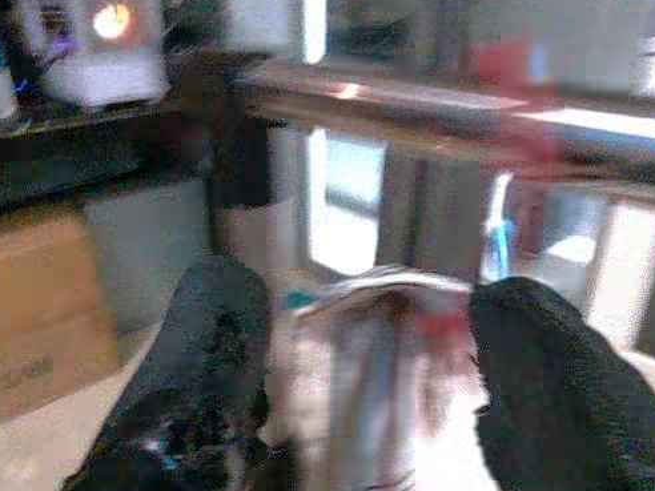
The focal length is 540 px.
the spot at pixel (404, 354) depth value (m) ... 0.232
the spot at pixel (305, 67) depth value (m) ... 0.171
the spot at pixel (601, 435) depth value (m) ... 0.063
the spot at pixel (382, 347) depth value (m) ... 0.235
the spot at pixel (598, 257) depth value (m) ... 0.705
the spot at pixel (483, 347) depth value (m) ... 0.094
